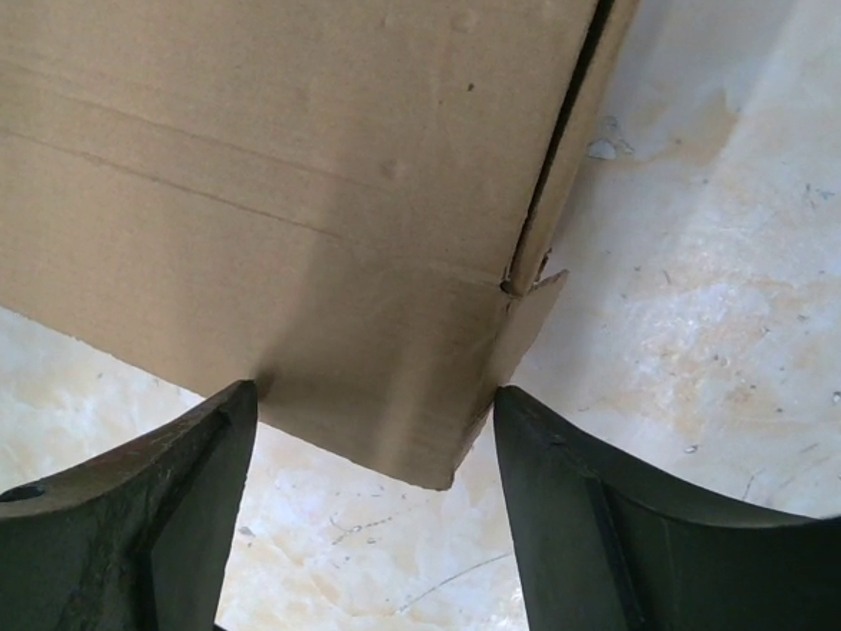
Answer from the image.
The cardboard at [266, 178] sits 0.062 m from the gripper's fingertips.
